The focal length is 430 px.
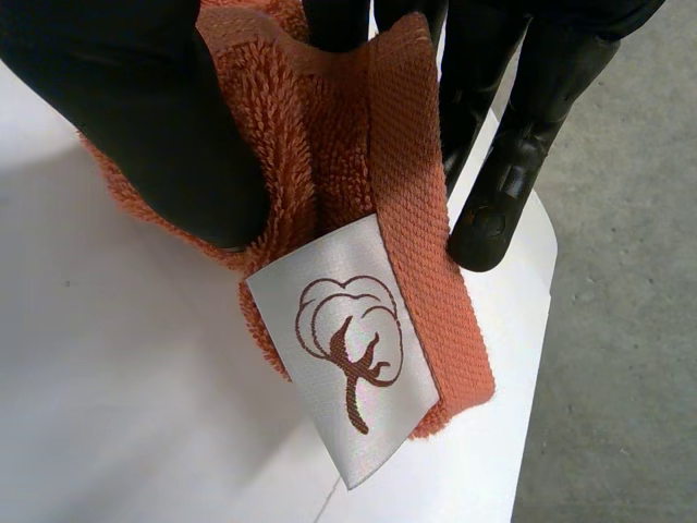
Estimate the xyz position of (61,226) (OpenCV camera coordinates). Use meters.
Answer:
(-0.089, -0.010, 0.134)

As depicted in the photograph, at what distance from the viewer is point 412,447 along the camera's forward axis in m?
0.221

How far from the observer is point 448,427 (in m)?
0.248

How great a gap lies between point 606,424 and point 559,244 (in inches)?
13.46

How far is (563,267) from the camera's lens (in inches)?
25.06

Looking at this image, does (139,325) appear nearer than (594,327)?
Yes

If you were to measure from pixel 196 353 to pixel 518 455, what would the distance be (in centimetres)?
25.1

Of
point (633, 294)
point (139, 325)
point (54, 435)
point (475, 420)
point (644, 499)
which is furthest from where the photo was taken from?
point (644, 499)

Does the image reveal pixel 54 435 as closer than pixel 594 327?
Yes

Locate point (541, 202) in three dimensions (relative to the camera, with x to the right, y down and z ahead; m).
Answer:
(0.281, -0.080, 0.610)

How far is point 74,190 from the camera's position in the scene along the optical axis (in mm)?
141

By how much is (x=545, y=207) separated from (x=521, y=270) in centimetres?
22.5

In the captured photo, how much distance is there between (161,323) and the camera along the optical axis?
0.484ft

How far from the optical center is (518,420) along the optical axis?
0.317 metres

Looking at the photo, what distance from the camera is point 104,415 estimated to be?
4.94 inches

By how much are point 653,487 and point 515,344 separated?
626 millimetres

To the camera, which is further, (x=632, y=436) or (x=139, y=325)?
(x=632, y=436)

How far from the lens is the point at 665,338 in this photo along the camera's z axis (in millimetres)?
611

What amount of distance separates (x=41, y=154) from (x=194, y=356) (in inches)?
3.27

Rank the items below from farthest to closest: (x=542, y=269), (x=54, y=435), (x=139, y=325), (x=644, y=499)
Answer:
(x=644, y=499), (x=542, y=269), (x=139, y=325), (x=54, y=435)

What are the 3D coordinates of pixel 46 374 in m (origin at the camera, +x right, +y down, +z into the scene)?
(-0.083, 0.032, 0.119)

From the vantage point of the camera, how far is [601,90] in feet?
1.703
